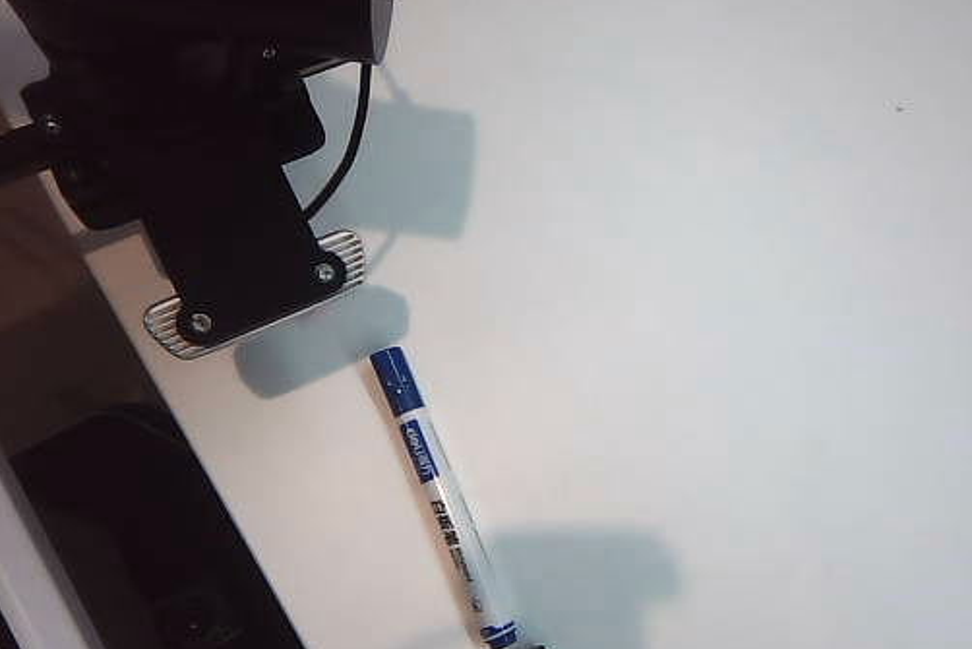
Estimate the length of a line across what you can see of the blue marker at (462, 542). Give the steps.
Actual size ≈ 14.3 cm
Endpoints: (384, 351), (505, 647)
Size in the image = √((505 - 384)² + (647 - 351)²) = 320 px
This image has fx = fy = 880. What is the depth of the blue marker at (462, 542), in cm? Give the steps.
Distance = focal length · actual size / size in the image = 880 · 14.3 / 320 = 39.3 cm
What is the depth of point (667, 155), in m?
0.46
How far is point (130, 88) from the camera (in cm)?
28.2
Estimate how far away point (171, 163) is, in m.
0.30
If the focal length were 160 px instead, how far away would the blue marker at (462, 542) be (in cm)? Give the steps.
Distance = focal length · actual size / size in the image = 160 · 14.3 / 320 = 7.2 cm
